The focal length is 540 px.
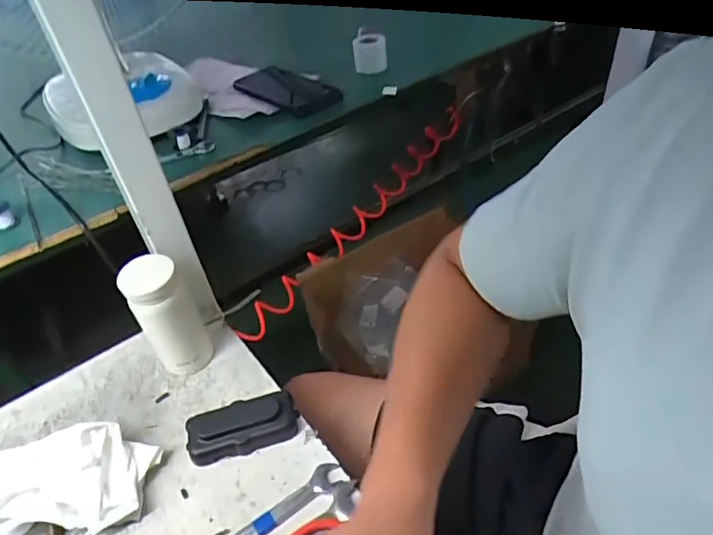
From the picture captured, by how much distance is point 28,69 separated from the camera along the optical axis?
710mm

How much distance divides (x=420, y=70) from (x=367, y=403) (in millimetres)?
470

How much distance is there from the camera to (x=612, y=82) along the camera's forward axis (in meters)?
0.952

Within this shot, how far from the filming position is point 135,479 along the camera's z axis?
0.501m

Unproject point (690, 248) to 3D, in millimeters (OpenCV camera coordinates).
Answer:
(154, -9, 249)

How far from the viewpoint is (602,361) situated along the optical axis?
298 millimetres

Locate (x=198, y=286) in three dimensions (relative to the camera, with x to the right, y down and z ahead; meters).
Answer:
(-0.179, 0.022, 0.611)

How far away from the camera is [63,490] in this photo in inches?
18.77

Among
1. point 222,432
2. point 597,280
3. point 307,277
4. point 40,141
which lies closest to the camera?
point 597,280

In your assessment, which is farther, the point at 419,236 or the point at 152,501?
the point at 419,236

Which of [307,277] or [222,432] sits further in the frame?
[307,277]

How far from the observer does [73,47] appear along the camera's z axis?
16.43 inches

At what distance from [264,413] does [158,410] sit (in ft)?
0.409

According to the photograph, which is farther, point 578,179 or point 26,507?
point 26,507

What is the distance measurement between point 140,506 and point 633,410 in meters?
0.423

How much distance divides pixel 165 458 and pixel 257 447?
0.091m

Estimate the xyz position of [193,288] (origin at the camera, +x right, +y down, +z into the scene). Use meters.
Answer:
(-0.182, 0.023, 0.604)

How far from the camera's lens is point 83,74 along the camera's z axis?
42.9cm

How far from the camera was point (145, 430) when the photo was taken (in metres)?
0.551

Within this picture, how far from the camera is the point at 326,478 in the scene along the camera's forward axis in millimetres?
498

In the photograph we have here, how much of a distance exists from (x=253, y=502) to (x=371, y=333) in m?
0.792

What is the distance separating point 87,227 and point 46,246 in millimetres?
49

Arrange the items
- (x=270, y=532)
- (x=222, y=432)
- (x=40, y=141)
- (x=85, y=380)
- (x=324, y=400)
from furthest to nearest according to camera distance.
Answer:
(x=40, y=141)
(x=324, y=400)
(x=85, y=380)
(x=222, y=432)
(x=270, y=532)
